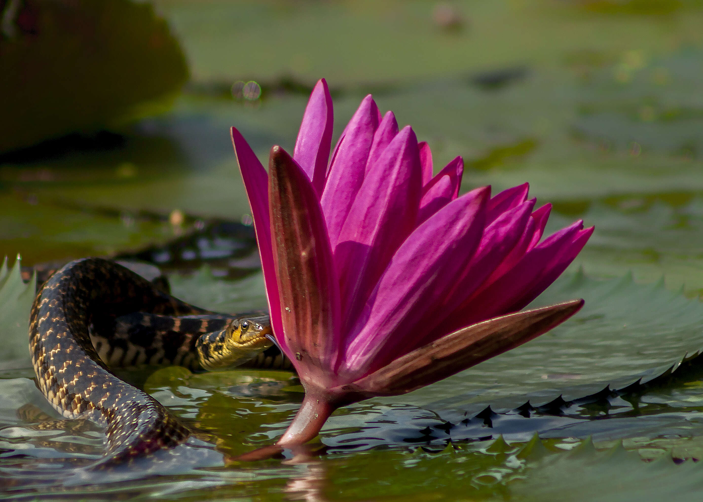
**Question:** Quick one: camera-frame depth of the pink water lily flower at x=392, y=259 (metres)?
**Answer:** ~0.374 m.

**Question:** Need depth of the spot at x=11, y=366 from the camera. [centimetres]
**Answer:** ~51.3 cm.

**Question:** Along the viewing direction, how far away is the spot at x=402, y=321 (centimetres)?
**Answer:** ~37.3 cm.

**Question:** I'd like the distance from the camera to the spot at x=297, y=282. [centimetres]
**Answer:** ~37.1 cm.

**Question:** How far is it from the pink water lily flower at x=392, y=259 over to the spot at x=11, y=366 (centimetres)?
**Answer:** ~22.5 cm.

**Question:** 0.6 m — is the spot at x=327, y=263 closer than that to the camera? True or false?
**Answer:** True.

